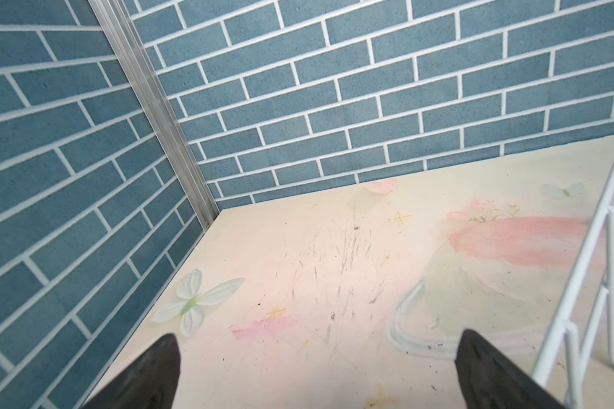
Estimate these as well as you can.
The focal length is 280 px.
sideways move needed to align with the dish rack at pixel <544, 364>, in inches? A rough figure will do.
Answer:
right: 3
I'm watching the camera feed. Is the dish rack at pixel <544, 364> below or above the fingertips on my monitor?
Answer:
below
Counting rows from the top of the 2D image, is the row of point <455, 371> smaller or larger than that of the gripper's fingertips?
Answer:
larger
